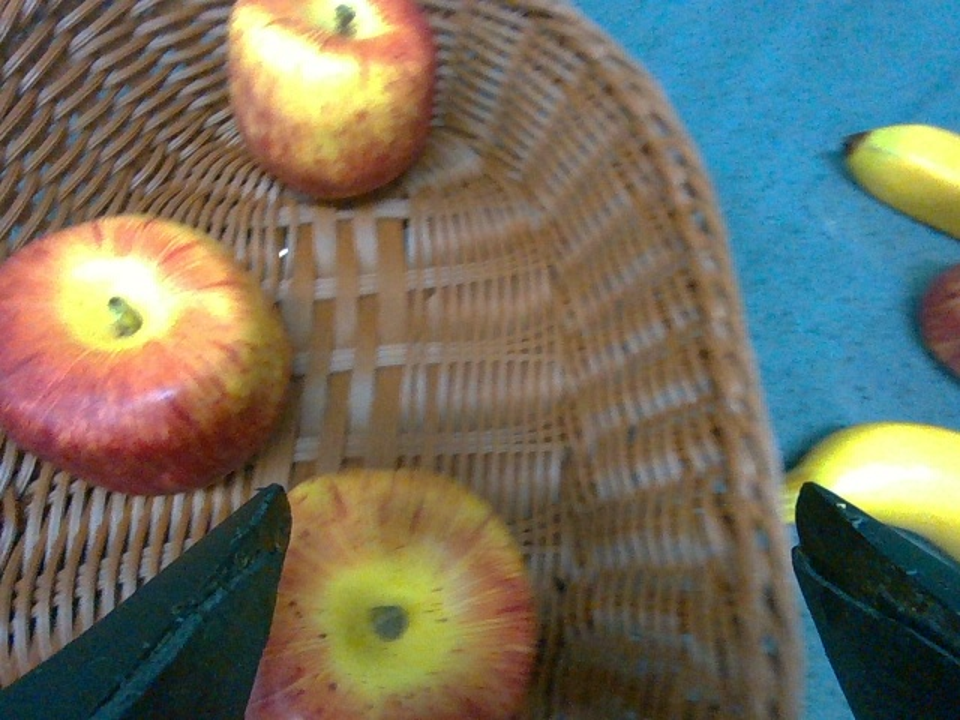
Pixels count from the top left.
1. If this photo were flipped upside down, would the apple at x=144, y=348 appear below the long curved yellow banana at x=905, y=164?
no
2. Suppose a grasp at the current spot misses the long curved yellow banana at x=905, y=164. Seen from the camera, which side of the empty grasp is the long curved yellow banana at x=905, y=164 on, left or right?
right
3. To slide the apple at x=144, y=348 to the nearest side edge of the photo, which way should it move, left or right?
left
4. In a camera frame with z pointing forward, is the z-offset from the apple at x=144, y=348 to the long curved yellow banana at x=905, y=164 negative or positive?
positive
